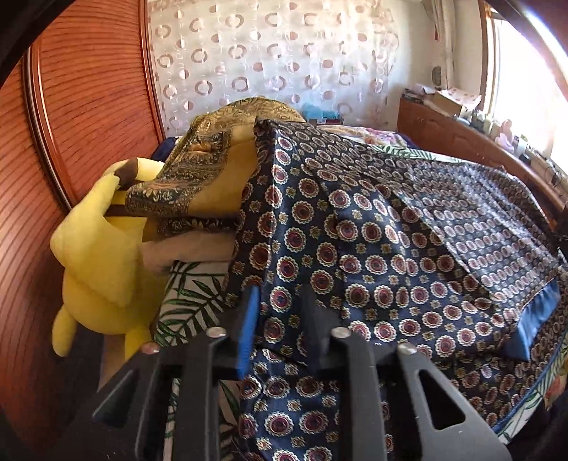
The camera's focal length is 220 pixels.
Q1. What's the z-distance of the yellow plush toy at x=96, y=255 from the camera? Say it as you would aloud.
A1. twenty-three centimetres

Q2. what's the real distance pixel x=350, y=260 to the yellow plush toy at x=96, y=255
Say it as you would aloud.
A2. thirty-one centimetres

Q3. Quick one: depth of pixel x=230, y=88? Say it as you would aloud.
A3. one hundred fifty-two centimetres

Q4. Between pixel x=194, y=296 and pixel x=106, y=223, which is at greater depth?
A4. pixel x=106, y=223

